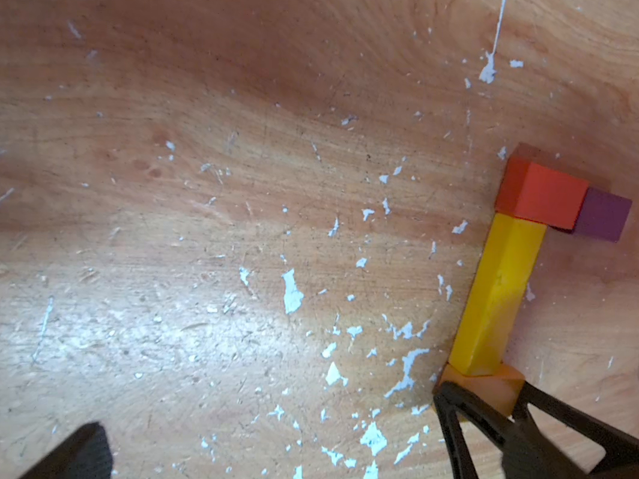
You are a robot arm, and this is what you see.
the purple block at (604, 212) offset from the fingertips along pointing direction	0.17 meters.
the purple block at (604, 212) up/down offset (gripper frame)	0.03 meters down.
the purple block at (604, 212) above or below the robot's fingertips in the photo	Above.
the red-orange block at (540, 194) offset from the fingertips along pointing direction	0.14 meters.
